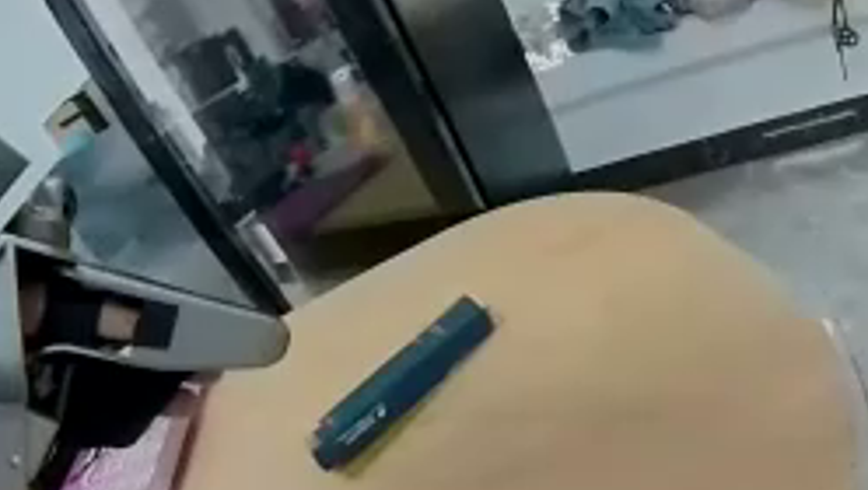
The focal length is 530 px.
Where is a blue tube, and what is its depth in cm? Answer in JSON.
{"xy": [404, 386], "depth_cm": 38.6}
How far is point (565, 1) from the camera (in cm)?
119.6
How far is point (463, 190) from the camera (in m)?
0.612
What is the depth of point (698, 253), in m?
0.383
